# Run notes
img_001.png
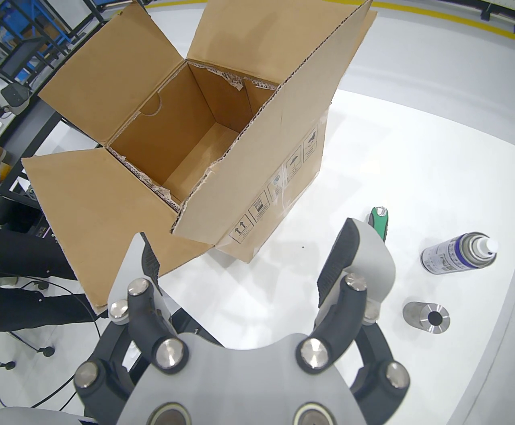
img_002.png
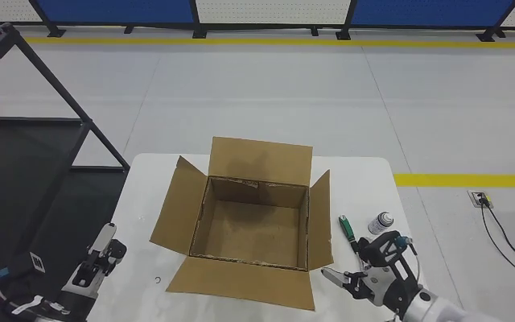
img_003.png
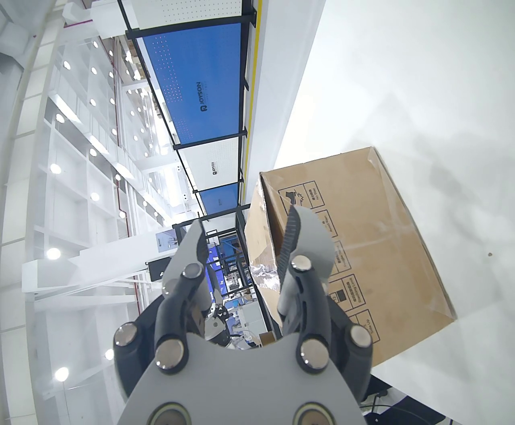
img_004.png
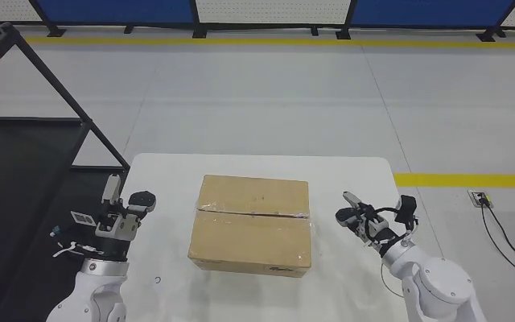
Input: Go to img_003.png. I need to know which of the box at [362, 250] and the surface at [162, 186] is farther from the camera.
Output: From the camera's viewpoint, the farther of the box at [362, 250] and the surface at [162, 186] is the surface at [162, 186].
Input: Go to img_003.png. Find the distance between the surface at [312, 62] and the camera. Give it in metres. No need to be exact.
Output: Along the camera's viewing axis, the surface at [312, 62] is 0.31 m out.
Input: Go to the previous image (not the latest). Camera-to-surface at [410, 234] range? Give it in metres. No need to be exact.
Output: The depth of the surface at [410, 234] is 0.23 m.
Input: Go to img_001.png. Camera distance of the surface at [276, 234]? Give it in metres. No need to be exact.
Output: The camera is separated from the surface at [276, 234] by 0.38 m.
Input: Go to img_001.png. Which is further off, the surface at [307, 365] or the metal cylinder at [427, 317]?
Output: Measured from the camera, the farther of the surface at [307, 365] and the metal cylinder at [427, 317] is the metal cylinder at [427, 317].
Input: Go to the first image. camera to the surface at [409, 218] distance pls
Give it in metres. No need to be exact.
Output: The distance from the camera to the surface at [409, 218] is 0.32 m.
